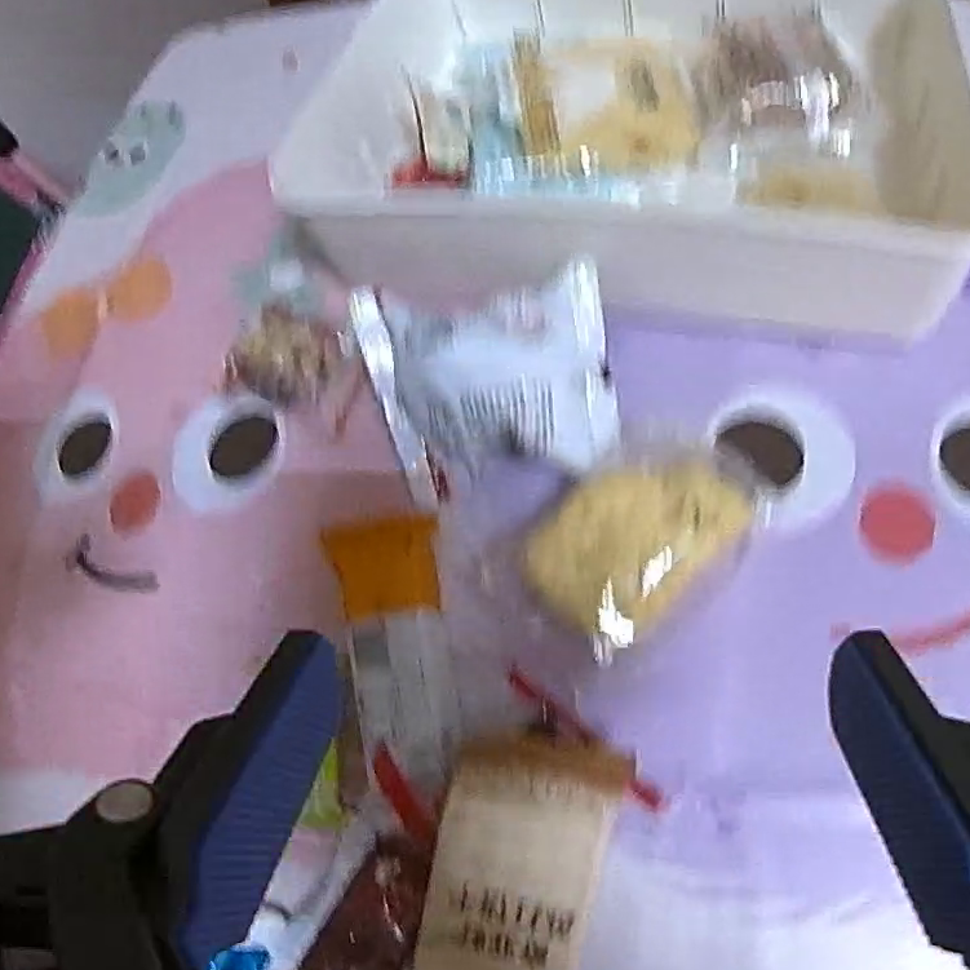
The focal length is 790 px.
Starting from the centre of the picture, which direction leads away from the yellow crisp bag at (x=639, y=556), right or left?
left
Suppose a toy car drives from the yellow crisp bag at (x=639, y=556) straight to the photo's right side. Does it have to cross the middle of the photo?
no
